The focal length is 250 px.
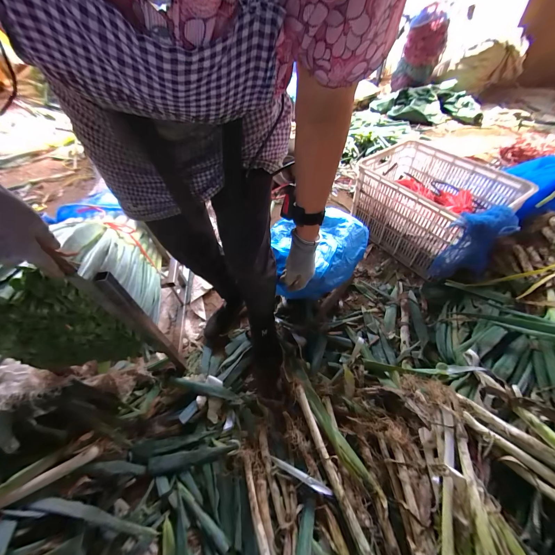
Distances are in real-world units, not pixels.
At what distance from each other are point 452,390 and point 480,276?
18.94 inches

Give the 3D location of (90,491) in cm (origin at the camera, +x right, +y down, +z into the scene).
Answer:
(-46.4, 53.2, 61.0)

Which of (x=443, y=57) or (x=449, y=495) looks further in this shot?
(x=443, y=57)

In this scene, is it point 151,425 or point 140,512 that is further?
point 151,425

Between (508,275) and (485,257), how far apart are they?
104mm

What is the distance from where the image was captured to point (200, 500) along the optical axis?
24.37 inches

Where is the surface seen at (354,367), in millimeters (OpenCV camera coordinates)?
(236, 276, 757)

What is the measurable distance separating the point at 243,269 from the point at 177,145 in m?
0.27

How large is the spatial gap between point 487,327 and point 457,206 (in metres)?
0.52

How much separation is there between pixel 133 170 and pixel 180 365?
24.60 inches

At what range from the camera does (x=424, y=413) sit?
62.3 cm

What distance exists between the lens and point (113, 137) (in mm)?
373

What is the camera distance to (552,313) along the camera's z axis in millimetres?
673

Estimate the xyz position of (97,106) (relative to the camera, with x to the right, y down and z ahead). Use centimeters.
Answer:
(-24.2, -23.0, 33.0)

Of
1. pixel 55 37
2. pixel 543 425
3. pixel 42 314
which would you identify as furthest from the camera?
pixel 543 425

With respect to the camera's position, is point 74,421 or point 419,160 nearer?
point 74,421

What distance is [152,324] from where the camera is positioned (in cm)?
63.5

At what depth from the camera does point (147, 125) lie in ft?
1.13

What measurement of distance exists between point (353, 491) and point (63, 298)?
2.519ft

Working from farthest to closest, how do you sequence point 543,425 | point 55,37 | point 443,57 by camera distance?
point 443,57, point 543,425, point 55,37

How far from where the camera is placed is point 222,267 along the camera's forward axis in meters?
0.73

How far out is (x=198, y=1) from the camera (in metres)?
0.14

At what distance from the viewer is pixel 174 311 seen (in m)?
0.97
